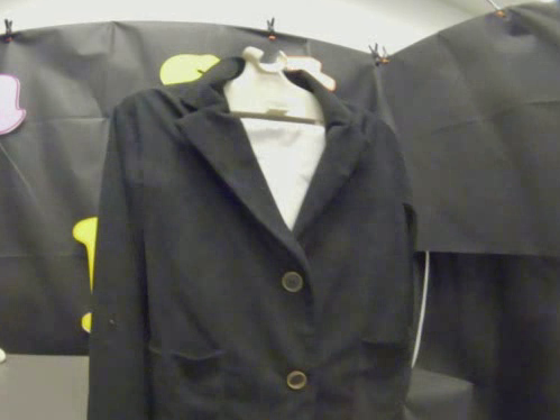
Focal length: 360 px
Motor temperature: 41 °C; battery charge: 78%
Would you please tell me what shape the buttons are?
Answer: The buttons are round.
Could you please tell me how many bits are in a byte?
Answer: Eight bits
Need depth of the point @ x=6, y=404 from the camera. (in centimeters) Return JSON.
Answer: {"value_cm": 31.2}
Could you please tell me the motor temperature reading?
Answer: 41 °C
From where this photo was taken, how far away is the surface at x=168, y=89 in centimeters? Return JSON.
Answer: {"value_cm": 45.8}
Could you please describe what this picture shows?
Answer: A dark blazer with a pale lining hangs in front of black sheeting that is held up by clips and decorated with a few colourful cut-out shapes.
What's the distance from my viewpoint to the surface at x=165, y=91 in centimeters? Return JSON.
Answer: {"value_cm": 44.8}
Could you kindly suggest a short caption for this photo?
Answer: Dark jacket on display
